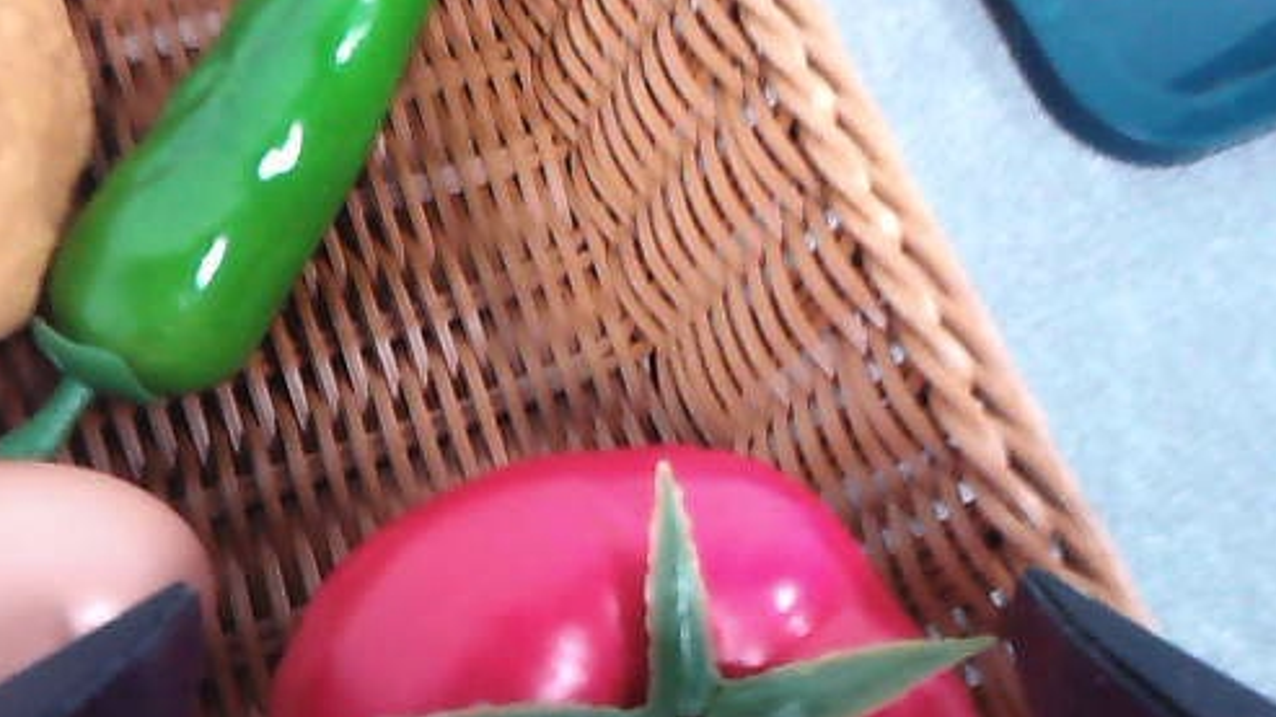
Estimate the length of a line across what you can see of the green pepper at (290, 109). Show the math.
Real size ≈ 3.0 cm
Endpoints: (205, 57), (366, 155)
Size in the image = √((366 − 205)² + (155 − 57)²) = 188 px
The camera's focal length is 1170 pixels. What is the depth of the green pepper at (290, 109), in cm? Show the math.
Distance = focal length × real size ÷ size in the image = 1170 × 3.0 ÷ 188 = 18.7 cm
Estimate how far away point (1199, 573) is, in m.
0.21
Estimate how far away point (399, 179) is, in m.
0.22
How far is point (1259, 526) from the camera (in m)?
0.21
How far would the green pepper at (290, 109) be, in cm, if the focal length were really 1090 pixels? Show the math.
Distance = focal length × real size ÷ size in the image = 1090 × 3.0 ÷ 188 = 17.4 cm
